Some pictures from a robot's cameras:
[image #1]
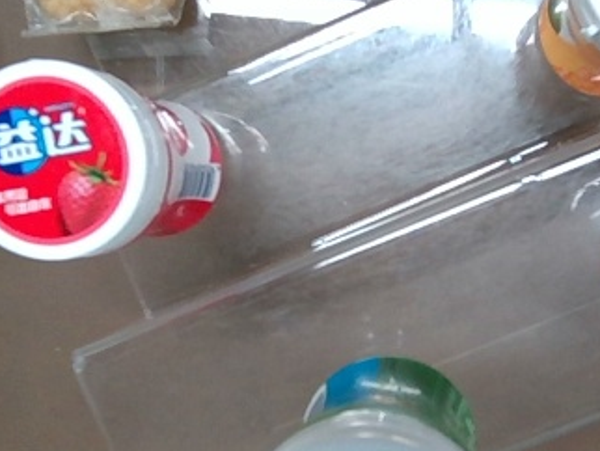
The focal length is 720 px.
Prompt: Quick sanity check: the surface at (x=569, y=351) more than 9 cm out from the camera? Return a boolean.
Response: true

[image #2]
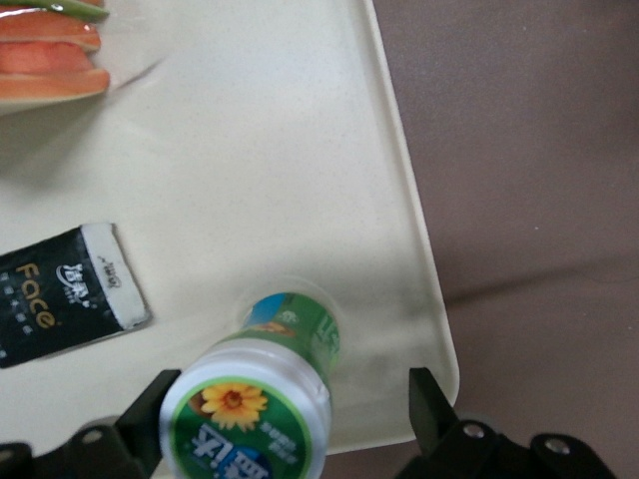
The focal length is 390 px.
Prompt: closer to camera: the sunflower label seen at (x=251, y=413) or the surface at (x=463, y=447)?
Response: surface at (x=463, y=447)

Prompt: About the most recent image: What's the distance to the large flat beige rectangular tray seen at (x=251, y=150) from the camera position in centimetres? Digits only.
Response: 18.8

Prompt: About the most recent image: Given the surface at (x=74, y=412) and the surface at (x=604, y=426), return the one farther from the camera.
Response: surface at (x=74, y=412)

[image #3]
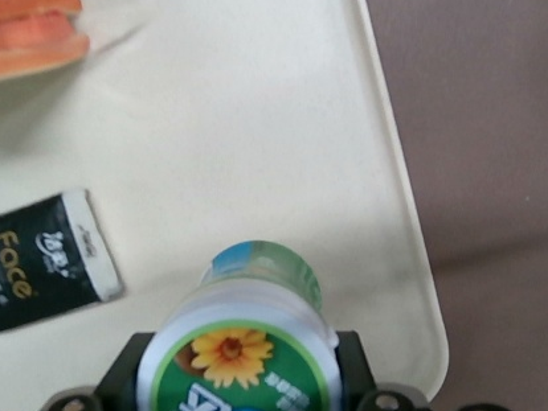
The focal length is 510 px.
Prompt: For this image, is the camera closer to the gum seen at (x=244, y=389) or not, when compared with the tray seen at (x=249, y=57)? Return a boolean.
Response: true

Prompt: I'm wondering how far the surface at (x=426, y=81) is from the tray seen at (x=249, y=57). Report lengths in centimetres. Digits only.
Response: 8.3

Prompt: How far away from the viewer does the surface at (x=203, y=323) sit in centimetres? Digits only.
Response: 12.9

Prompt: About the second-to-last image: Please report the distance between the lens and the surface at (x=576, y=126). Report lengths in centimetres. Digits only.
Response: 17.3

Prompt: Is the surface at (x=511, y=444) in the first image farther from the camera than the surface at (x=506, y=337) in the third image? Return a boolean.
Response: false

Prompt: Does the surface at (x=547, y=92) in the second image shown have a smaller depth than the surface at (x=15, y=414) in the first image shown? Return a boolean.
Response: true

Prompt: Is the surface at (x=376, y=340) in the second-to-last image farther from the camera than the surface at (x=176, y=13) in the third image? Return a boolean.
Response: false

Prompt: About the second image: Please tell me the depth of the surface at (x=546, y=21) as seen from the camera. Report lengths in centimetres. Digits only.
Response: 16.7

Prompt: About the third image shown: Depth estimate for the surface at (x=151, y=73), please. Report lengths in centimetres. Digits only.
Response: 24.3

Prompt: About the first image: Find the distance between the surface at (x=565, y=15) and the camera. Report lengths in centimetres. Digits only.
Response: 22.8

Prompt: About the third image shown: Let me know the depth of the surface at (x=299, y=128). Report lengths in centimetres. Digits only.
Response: 23.8

